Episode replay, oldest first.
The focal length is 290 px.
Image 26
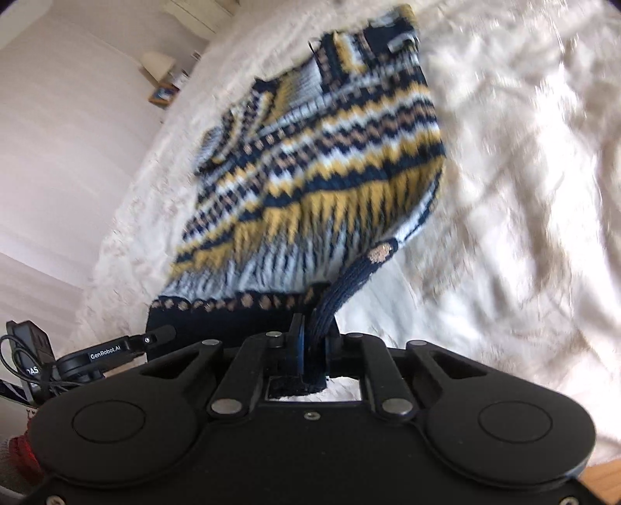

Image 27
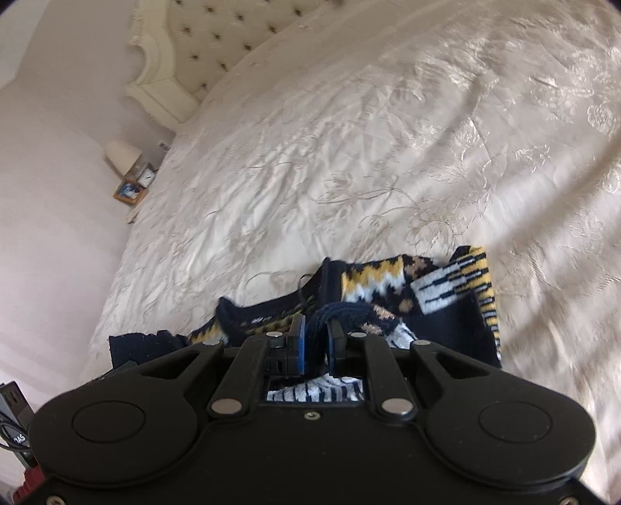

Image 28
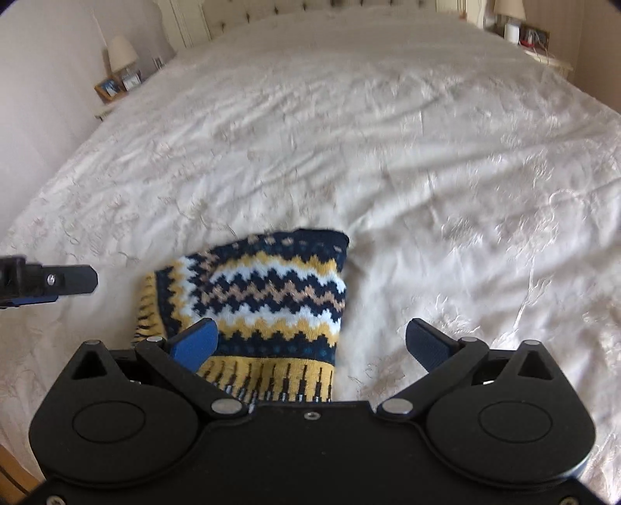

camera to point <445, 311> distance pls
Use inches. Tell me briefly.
That's 10.0 inches.
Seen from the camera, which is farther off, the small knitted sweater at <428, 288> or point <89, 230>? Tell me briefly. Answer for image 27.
Probably point <89, 230>.
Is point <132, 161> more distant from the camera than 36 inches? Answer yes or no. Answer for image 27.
yes
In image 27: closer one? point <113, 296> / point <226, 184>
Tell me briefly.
That would be point <226, 184>.
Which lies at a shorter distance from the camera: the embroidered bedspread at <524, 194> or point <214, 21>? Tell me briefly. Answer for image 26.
The closer one is the embroidered bedspread at <524, 194>.
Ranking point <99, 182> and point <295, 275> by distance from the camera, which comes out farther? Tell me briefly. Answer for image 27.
Looks like point <99, 182>.
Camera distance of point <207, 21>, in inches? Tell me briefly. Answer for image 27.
I'd estimate 40.0 inches.
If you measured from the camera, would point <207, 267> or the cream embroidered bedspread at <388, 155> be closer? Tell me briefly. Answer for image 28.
It's point <207, 267>.
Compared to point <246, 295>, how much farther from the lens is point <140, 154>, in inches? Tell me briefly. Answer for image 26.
By about 50.7 inches.
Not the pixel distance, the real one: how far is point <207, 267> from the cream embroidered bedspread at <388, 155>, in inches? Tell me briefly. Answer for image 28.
Close to 11.6 inches.
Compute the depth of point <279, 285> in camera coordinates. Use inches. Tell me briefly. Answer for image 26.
I'd estimate 9.8 inches.
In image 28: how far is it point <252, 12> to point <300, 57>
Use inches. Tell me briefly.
That's roughly 32.8 inches.
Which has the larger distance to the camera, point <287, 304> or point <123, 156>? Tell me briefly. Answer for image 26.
Point <123, 156>, I'd say.
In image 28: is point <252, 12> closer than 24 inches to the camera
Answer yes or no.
no
